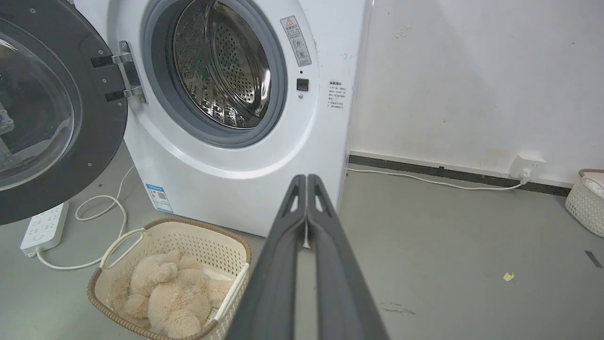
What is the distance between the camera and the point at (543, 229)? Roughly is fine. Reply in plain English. About 29 in from the camera.
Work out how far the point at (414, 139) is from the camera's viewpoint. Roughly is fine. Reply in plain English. Around 37 in.
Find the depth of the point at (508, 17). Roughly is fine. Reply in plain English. 26 in, roughly.
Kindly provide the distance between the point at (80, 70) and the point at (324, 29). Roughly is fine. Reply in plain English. 19 in or so.
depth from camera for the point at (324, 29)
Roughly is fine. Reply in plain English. It's about 14 in away.
